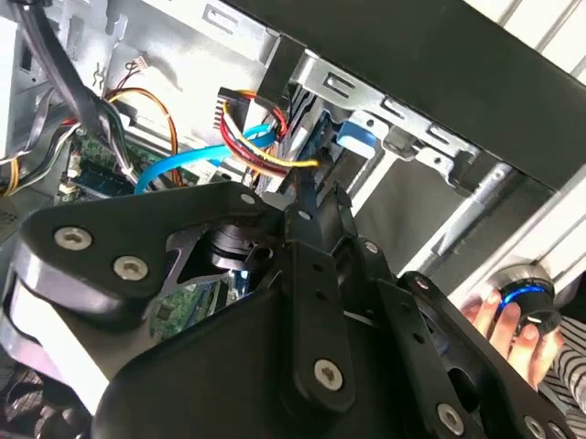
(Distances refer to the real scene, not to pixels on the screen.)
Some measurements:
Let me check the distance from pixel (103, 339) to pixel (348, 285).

7.2 cm

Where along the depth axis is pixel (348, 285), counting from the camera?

11.4 cm

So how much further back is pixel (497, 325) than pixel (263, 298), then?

29.1 cm

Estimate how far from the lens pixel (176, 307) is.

41.3 cm

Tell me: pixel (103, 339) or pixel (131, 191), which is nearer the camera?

pixel (103, 339)

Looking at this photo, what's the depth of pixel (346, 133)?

15.1 cm

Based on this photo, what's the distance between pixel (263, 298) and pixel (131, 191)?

27.1 cm

